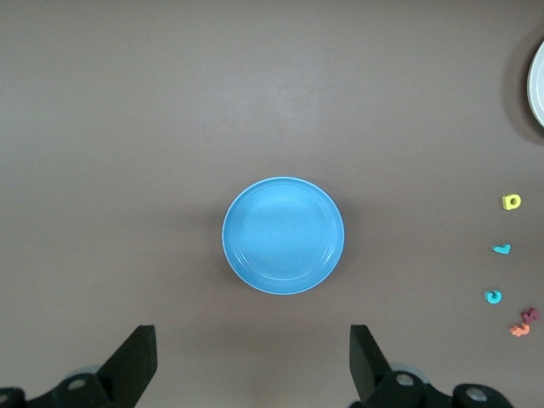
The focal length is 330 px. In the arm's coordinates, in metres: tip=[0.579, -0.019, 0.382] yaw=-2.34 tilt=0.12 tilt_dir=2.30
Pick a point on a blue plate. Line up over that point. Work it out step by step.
Blue plate: pixel (282, 225)
Going straight down, the gripper lands at: (270, 197)
Error right in the image ≈ 0.018 m
Error up in the image ≈ -0.048 m
Image right, in the arm's axes = (cos(yaw), sin(yaw)) = (cos(-2.34), sin(-2.34)) = (-0.696, -0.718)
Image up, in the arm's axes = (-sin(yaw), cos(yaw)) = (0.718, -0.696)
Move = error right × image right + error up × image up = 0.018 × (-0.696, -0.718) + (-0.048) × (0.718, -0.696) = (-0.047, 0.020) m
Target = tip + move = (0.579, -0.019) + (-0.047, 0.020) = (0.532, 0.001) m
Distance to move = √((-0.047)² + 0.020²) = 0.051 m
Lined up before the move (within 0.02 m)? 0.051 ≥ 0.02, so no
